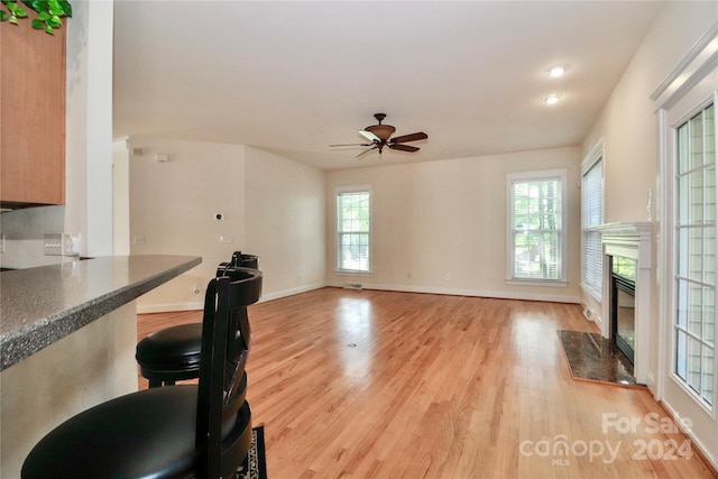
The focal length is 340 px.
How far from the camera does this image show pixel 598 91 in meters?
3.41

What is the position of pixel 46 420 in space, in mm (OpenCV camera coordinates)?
(-973, 562, 1045)

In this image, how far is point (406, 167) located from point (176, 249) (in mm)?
4430

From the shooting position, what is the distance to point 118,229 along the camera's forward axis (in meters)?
4.94

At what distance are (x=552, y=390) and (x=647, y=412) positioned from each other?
0.53 metres

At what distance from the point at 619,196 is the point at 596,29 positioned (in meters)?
1.60

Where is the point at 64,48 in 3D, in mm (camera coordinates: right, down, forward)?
(-1351, -875, 1539)

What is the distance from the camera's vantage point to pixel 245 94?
3510 millimetres

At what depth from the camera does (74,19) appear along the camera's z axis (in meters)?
1.57

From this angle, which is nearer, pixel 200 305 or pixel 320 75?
pixel 320 75

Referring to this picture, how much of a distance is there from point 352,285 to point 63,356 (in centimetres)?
625

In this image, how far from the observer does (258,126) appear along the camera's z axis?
4500mm

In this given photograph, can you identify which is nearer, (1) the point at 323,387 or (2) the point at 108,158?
(2) the point at 108,158

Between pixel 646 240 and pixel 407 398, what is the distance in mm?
2050

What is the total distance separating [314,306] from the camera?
541 centimetres

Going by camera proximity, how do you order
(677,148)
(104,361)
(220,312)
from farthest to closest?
(677,148) > (104,361) > (220,312)

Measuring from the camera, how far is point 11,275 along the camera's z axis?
974 mm

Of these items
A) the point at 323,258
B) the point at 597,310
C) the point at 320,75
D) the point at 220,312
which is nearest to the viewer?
the point at 220,312

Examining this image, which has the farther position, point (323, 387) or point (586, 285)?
point (586, 285)

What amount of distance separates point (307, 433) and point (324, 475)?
1.17 feet

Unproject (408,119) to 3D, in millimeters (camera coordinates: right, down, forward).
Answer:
(626, -1506, 4211)

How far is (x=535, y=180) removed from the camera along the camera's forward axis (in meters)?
5.76

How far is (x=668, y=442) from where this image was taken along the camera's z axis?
1.84 meters
